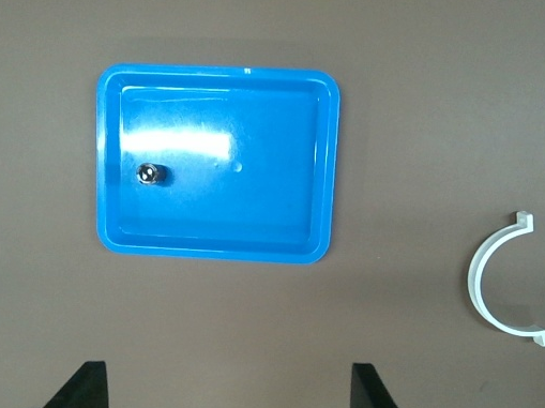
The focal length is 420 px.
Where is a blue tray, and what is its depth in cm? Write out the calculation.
Position in the image: (231, 145)
Opposite edges: (98, 155), (334, 168)
Span in the image = √((334 − 98)² + (168 − 155)²) = 236 px
Actual span ≈ 33.1 cm
Depth = focal length × actual span ÷ span in the image = 420 × 33.1 ÷ 236 = 58.9 cm
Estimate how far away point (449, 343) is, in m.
0.623
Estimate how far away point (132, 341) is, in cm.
64.8
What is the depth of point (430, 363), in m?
0.629
